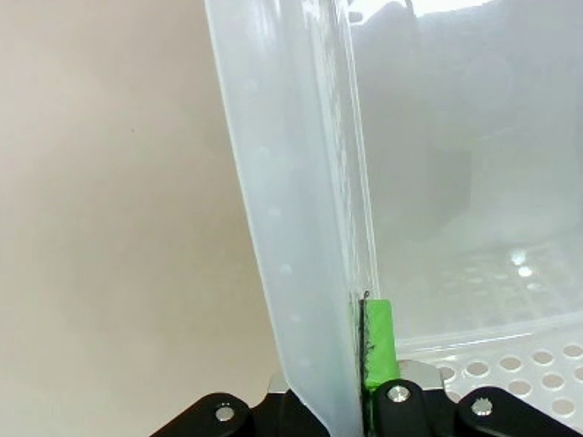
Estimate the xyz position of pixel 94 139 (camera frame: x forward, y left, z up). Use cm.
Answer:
(21.0, 8.3, 3.2)

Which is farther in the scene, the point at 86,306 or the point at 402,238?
the point at 86,306

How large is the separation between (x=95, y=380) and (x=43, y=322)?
0.142 feet

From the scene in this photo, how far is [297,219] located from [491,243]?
0.464 ft

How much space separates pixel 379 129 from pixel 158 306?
0.427 feet

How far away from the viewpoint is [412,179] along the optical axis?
0.634ft

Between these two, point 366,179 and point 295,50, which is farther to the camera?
point 366,179

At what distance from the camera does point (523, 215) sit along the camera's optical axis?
195 millimetres

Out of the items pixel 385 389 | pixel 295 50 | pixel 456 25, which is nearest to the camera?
pixel 295 50

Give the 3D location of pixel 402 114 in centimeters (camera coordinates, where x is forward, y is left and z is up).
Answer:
(18.3, -3.9, 3.7)

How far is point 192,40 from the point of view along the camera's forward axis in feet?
0.602

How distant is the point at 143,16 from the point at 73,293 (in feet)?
0.462

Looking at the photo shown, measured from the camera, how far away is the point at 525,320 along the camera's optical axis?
216 millimetres

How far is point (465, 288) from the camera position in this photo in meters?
0.214

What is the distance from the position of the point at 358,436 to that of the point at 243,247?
0.127m

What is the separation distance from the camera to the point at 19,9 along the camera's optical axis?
0.628ft

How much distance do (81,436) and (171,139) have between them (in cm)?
21.8

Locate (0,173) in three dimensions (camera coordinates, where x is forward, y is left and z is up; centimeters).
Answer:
(22.9, 14.1, 1.9)

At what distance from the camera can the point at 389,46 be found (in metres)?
0.173

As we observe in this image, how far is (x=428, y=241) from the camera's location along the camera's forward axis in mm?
204

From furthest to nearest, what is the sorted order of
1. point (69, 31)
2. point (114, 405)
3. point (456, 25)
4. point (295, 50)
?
point (114, 405)
point (69, 31)
point (456, 25)
point (295, 50)

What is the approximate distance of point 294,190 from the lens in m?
0.083

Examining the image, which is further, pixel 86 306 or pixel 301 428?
pixel 86 306
